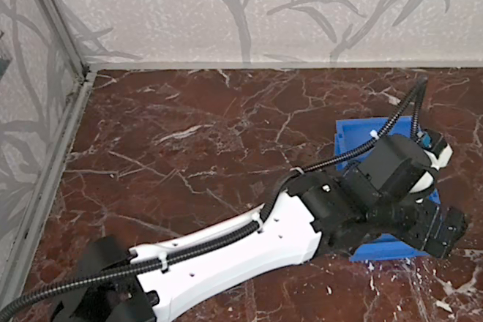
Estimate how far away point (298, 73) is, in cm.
123.0
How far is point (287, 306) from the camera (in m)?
0.889
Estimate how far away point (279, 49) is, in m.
1.247
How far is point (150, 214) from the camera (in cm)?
100.4
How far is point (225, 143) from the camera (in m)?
1.104
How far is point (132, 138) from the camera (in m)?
1.112
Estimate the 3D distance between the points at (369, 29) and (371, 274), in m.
0.545
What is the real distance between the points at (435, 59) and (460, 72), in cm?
7.5
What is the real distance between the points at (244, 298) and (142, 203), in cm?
27.7
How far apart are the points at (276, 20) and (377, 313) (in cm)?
64.1
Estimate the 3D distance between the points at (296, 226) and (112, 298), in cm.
18.2
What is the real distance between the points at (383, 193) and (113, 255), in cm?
28.5
